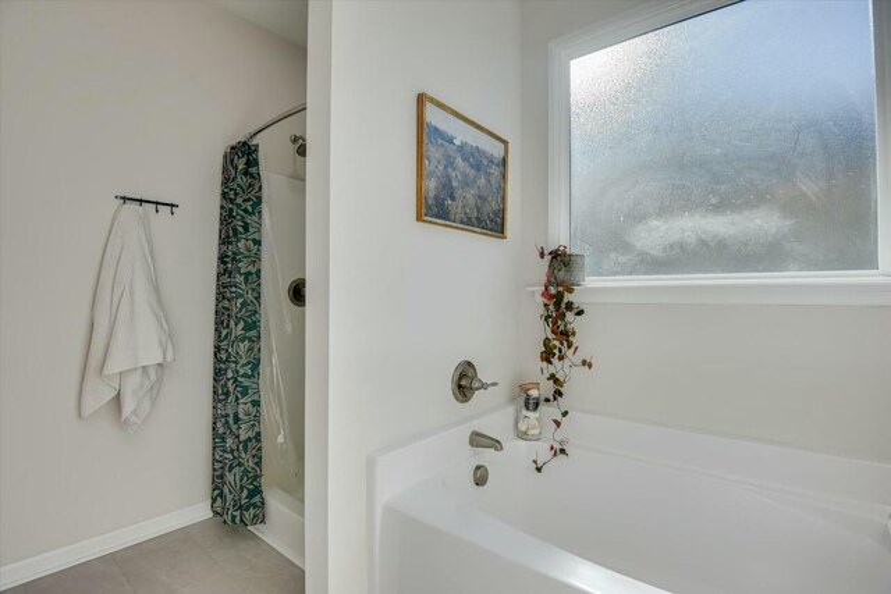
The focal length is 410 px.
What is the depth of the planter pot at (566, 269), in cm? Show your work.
Endpoints: (548, 268), (584, 268)
Actual size: about 14.9 cm
Size in pixels = 584 - 548 = 36 px
Depth = focal length * actual size / size in pixels = 410 * 14.9 / 36 = 169.7 cm
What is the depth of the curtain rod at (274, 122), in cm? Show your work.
Endpoints: (244, 139), (306, 105)
Actual size: about 31.2 cm
Size in pixels = sqrt((306 - 244)^2 + (139 - 105)^2) = 71 px
Depth = focal length * actual size / size in pixels = 410 * 31.2 / 71 = 180.2 cm
